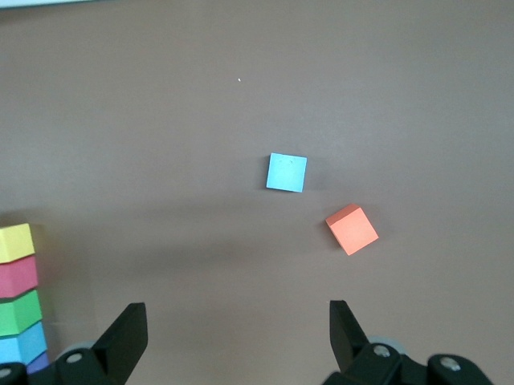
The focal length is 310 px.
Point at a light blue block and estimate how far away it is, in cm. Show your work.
Location: (286, 172)
Endpoints: (268, 170), (305, 175)
Size in the image = √((305 − 268)² + (175 − 170)²) = 37 px
Actual size ≈ 6.2 cm
Depth = focal length × actual size / size in the image = 310 × 6.2 / 37 = 51.9 cm
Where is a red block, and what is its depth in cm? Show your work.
Location: (18, 274)
Endpoints: (15, 260), (19, 294)
Size in the image = √((19 − 15)² + (294 − 260)²) = 34 px
Actual size ≈ 6.3 cm
Depth = focal length × actual size / size in the image = 310 × 6.3 / 34 = 57.4 cm
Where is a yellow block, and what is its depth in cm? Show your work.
Location: (17, 246)
Endpoints: (11, 226), (17, 258)
Size in the image = √((17 − 11)² + (258 − 226)²) = 33 px
Actual size ≈ 6.1 cm
Depth = focal length × actual size / size in the image = 310 × 6.1 / 33 = 57.3 cm
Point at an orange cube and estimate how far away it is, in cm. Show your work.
Location: (350, 226)
Endpoints: (341, 210), (362, 246)
Size in the image = √((362 − 341)² + (246 − 210)²) = 42 px
Actual size ≈ 7.2 cm
Depth = focal length × actual size / size in the image = 310 × 7.2 / 42 = 53.1 cm
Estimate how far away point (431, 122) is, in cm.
56.3
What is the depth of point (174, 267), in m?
0.603
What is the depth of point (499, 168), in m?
0.565
